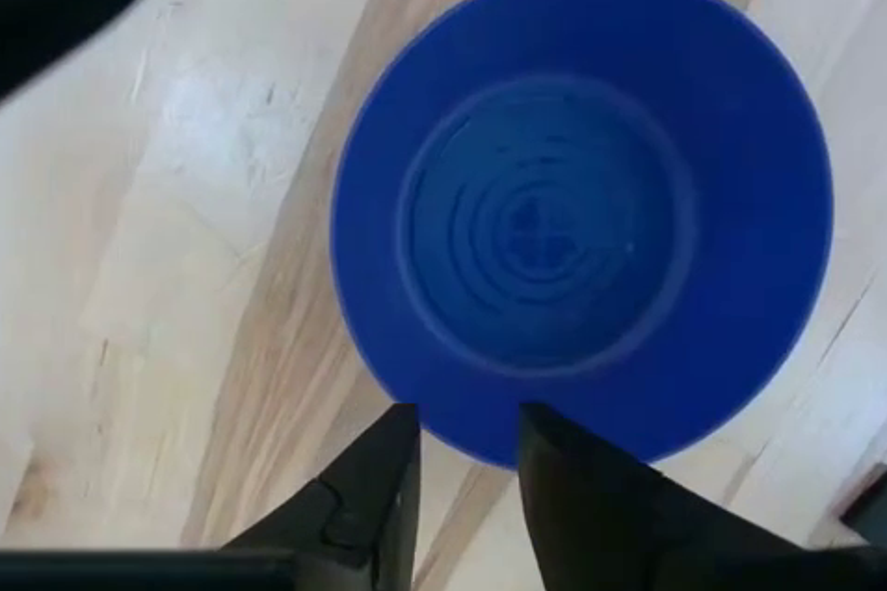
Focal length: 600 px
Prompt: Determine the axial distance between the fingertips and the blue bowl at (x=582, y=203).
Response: Close to 0.098 m.

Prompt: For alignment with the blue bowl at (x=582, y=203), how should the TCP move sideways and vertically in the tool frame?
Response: Move the gripper 0.042 m right and 0.027 m up.

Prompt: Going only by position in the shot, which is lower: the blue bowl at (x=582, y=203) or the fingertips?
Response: In the shot, the fingertips appear lower than the blue bowl at (x=582, y=203).

